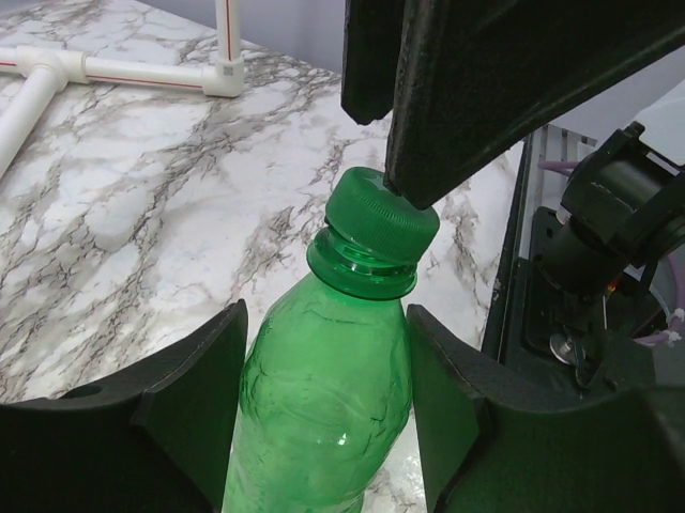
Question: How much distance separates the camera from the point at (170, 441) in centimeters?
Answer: Maybe 8.1 centimeters.

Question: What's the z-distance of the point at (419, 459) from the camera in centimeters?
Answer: About 27.8 centimeters from the camera.

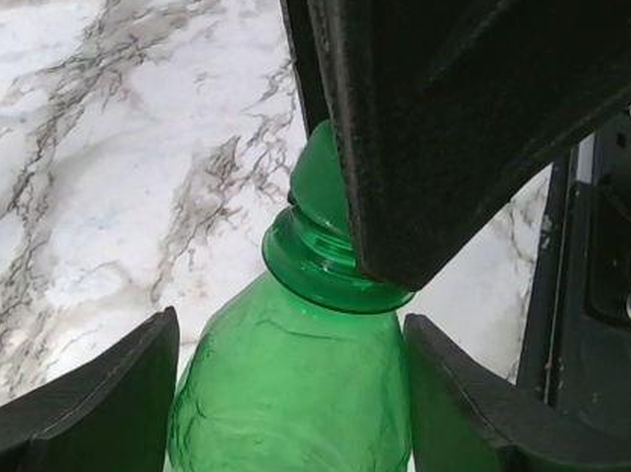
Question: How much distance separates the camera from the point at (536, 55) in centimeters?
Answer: Maybe 7.8 centimeters.

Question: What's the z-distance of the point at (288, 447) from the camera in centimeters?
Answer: About 11.7 centimeters from the camera.

